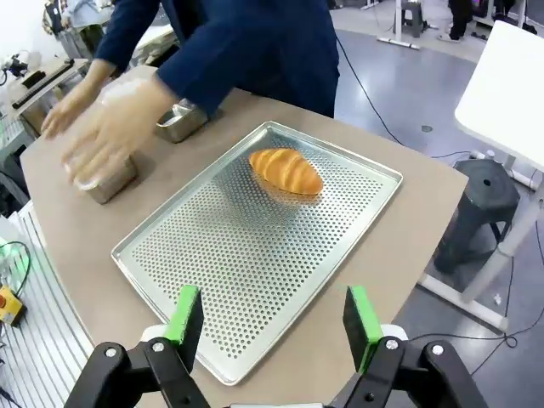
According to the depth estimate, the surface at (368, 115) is 2.031 meters from the camera.
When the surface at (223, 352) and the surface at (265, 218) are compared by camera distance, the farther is the surface at (265, 218).
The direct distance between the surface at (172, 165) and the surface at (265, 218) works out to 0.250 meters.
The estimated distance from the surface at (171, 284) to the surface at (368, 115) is 1.962 meters.
